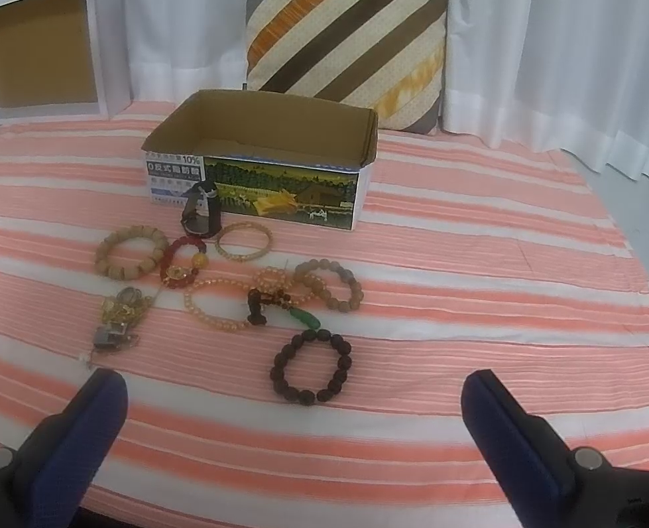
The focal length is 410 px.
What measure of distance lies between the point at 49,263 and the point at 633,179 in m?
1.087

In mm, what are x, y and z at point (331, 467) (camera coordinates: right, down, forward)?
(7, 151, 273)

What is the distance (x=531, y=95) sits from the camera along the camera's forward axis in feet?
2.298

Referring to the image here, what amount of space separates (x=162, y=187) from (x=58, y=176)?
0.230 m

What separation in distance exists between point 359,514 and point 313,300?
21.0cm

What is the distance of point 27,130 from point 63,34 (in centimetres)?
22.7

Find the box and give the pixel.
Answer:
(260, 157)

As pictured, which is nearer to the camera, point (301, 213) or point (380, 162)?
point (301, 213)

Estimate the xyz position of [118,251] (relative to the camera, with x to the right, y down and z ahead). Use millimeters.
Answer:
(-235, -13, 421)

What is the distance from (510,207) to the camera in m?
0.570

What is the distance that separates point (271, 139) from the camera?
2.022ft

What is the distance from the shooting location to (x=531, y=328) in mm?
391

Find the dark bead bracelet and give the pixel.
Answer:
(311, 366)

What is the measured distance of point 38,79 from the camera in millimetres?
719

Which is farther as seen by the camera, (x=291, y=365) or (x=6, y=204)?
(x=6, y=204)

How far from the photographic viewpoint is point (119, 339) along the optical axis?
33.4 centimetres

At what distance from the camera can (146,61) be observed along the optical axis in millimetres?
728

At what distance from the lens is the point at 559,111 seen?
28.96 inches

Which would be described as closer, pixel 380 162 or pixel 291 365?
pixel 291 365
